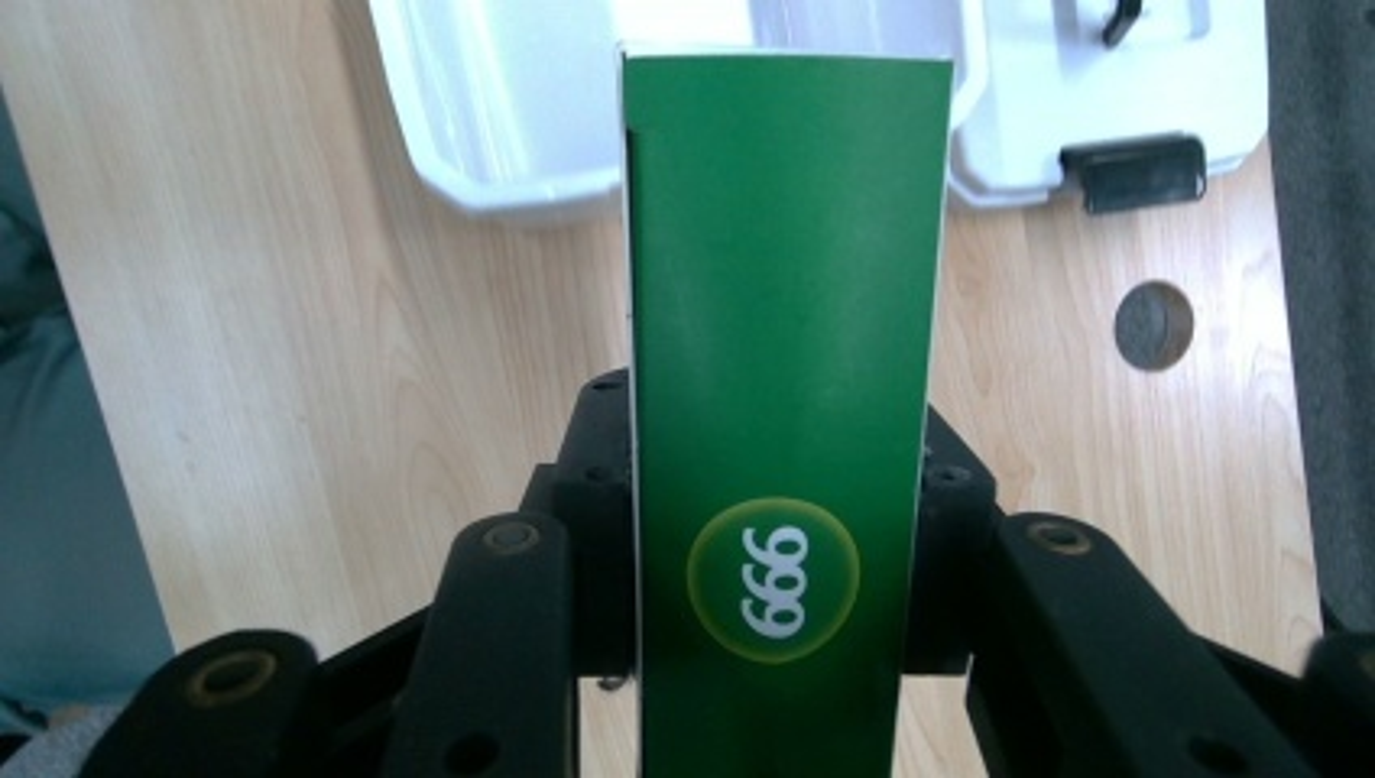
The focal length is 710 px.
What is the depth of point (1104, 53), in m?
0.333
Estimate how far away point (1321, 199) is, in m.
1.094
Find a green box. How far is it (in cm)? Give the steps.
Location: (786, 147)
Opposite edges: (633, 416), (922, 416)
Apparent size = 922 − 633 = 289 px
True size ≈ 2.8 cm
Distance = focal length × true size ÷ apparent size = 710 × 2.8 ÷ 289 = 6.9 cm
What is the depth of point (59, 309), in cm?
41.8
